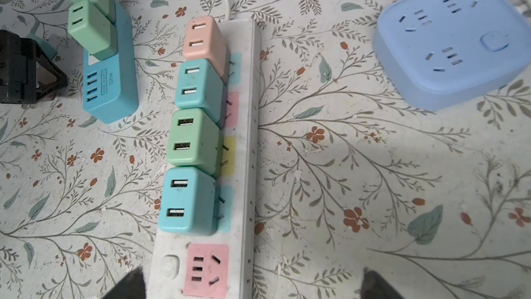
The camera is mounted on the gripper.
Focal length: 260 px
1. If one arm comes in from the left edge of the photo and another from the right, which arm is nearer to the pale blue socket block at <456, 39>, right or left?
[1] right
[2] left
1
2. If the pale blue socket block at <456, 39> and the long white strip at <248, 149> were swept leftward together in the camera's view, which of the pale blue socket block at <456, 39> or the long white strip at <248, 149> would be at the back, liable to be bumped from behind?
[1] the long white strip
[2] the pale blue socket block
2
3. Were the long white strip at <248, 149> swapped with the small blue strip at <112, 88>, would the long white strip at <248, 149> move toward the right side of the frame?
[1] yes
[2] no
2
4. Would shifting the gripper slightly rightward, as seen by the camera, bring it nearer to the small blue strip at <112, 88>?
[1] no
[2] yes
1
